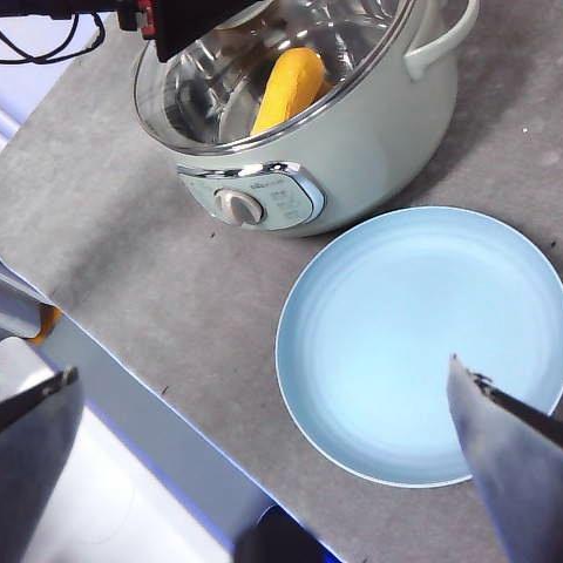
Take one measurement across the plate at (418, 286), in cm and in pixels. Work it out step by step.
Real size ≈ 19.8 cm
Edges: (305, 436), (538, 250)
Apparent size = sqrt((538 - 305)^2 + (436 - 250)^2) = 298 px
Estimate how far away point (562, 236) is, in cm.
36.6
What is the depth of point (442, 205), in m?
0.419
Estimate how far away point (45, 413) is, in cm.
10.8
